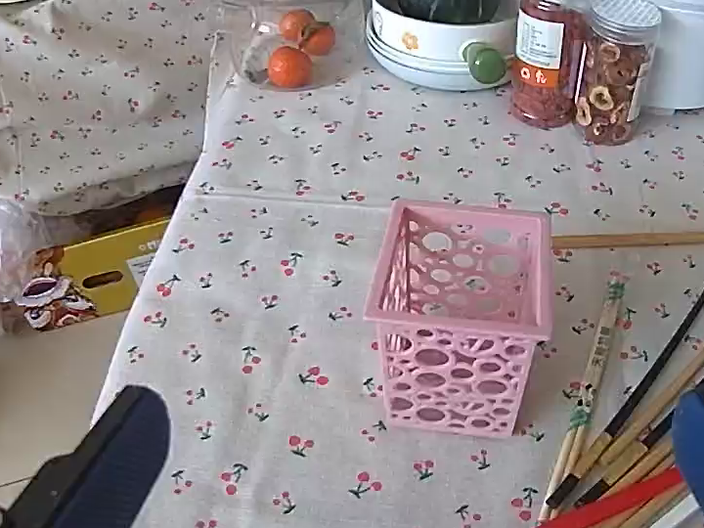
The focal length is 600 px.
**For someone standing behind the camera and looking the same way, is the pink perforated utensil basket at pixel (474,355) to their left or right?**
Right

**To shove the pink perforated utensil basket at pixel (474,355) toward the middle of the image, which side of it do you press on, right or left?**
Right

